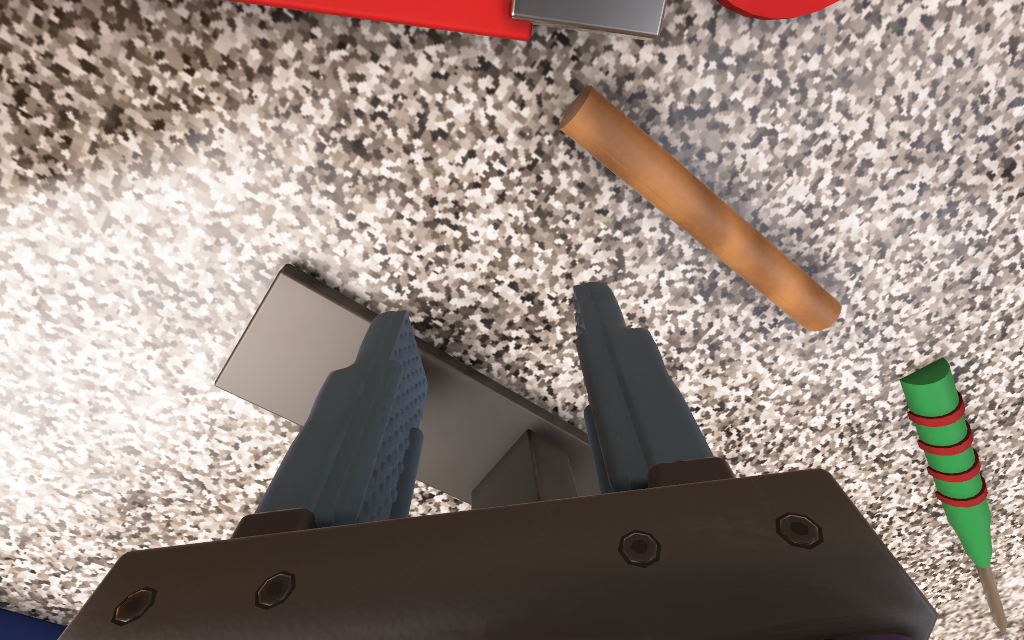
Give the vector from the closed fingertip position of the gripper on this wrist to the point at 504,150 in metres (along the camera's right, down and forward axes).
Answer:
(0.001, -0.085, 0.085)

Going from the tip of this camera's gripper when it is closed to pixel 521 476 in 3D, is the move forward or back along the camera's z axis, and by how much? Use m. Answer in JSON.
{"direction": "forward", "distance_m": 0.119}

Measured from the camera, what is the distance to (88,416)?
0.924ft

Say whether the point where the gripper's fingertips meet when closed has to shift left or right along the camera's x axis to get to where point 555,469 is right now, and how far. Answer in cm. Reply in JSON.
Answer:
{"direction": "right", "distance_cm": 2.8}

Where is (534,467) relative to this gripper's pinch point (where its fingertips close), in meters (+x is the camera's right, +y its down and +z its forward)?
(0.016, 0.073, 0.114)

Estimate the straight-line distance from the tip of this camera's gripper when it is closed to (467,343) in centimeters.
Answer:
13.1

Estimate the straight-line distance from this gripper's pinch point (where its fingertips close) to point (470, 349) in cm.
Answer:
13.2

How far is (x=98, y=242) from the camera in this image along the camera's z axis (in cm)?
24.1

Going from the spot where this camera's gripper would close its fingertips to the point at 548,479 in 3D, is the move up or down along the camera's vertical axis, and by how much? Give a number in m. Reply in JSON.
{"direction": "down", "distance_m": 0.078}

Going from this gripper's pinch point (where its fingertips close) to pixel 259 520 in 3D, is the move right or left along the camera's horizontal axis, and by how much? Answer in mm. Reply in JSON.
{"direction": "left", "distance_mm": 36}

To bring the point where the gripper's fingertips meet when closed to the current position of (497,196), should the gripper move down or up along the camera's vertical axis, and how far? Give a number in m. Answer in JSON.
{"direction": "up", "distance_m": 0.066}

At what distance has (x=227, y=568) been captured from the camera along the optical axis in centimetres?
6.4

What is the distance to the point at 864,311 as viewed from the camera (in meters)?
0.296

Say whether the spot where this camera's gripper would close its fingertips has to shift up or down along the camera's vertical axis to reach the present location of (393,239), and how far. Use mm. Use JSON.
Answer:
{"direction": "up", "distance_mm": 46}

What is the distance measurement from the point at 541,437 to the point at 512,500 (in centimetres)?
4.3

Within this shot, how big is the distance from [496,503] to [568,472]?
0.044m

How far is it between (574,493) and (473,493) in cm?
7.1

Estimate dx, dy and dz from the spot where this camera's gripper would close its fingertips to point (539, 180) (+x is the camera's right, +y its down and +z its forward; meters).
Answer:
(0.018, -0.073, 0.092)

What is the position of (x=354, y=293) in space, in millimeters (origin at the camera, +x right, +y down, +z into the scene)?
(-82, -14, 263)

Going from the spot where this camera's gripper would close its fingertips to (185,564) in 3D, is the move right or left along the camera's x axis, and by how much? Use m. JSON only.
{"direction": "left", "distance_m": 0.038}
